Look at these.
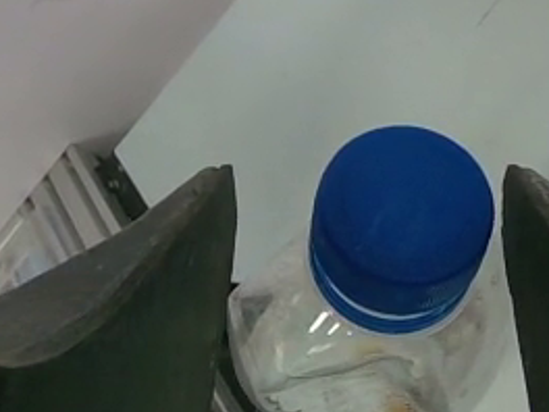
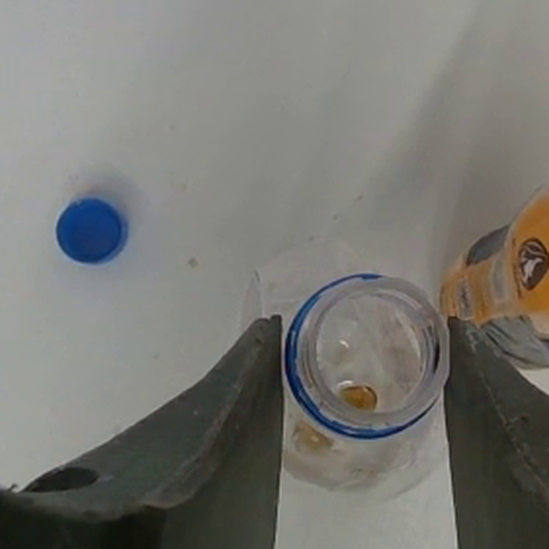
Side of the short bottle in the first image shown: right.
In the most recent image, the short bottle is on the right.
